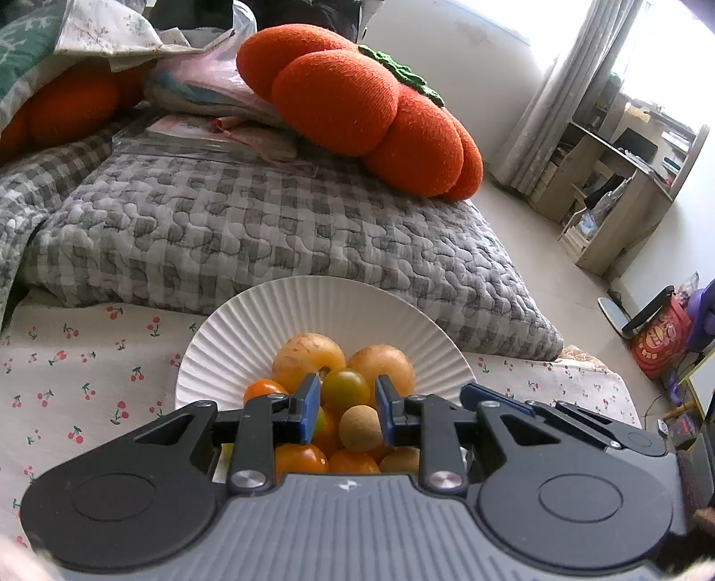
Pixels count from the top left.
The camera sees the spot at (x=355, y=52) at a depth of 30 cm.
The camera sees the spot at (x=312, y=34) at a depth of 28 cm.
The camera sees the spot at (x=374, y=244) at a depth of 29 cm.
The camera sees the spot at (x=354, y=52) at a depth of 31 cm.
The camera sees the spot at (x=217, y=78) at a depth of 35 cm.
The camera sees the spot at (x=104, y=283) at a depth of 22 cm.
